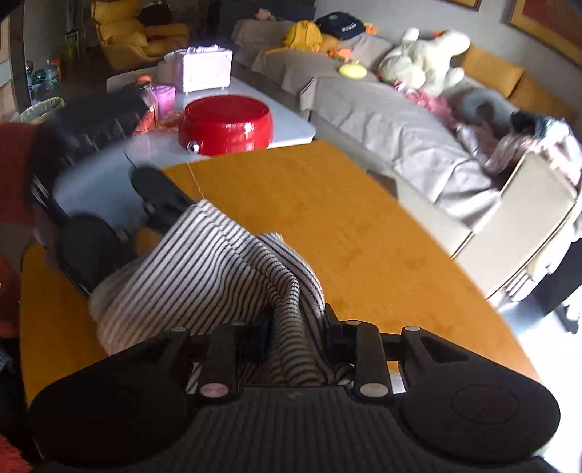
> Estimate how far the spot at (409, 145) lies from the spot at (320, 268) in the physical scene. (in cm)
91.0
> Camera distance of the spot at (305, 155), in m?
0.467
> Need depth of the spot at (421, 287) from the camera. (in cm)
31.1
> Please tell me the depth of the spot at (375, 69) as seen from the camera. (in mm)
1566
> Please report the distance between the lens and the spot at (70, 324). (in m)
0.198
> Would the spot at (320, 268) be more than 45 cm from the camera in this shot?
no
